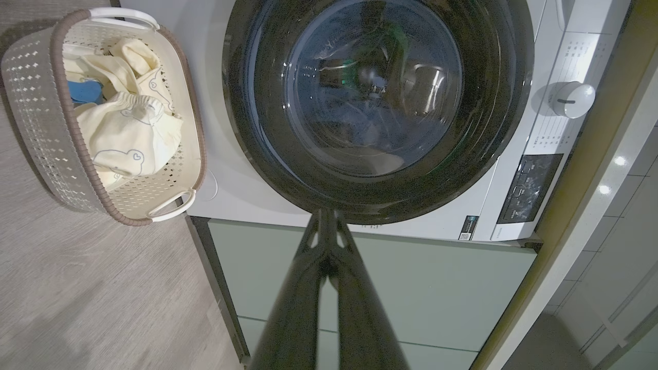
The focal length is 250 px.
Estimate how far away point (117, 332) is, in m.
0.50
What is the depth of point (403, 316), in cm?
67.0
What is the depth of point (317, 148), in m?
0.51
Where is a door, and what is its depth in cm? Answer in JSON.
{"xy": [375, 113], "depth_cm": 46.1}
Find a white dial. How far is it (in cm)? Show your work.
Location: (570, 97)
Opposite edges: (551, 100), (593, 100)
Apparent size = 593 - 551 = 42 px
True size ≈ 6.3 cm
Distance = focal length * true size / apparent size = 250 * 6.3 / 42 = 37.5 cm
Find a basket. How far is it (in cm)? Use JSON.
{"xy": [61, 154], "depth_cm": 30.3}
